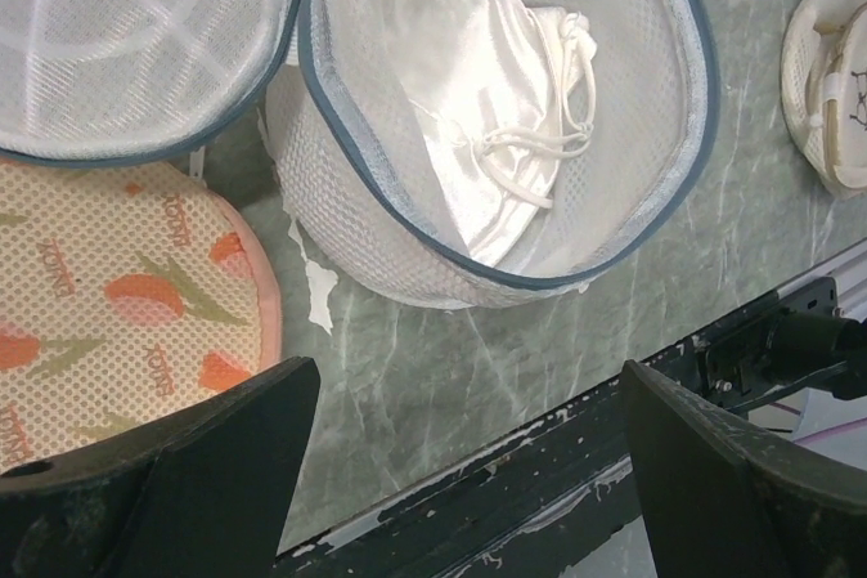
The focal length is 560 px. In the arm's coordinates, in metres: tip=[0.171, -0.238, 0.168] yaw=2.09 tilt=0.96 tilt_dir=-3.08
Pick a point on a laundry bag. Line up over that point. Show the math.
Laundry bag: pixel (409, 260)
Where the gripper would land: (310, 319)
Error right in the image ≈ 0.012 m
Error up in the image ≈ 0.030 m
Image right, in the arm's axes = (cos(yaw), sin(yaw)) = (cos(2.09), sin(2.09)) = (-0.496, 0.868)
Image up, in the arm's axes = (-sin(yaw), cos(yaw)) = (-0.868, -0.496)
Move = error right × image right + error up × image up = 0.012 × (-0.496, 0.868) + 0.030 × (-0.868, -0.496) = (-0.032, -0.004) m
Goal = tip + move = (0.171, -0.238) + (-0.032, -0.004) = (0.139, -0.242) m
Length of the move = √((-0.032)² + (-0.004)²) = 0.032 m
Lined up before the move (within 0.02 m)? 0.032 ≥ 0.02, so no
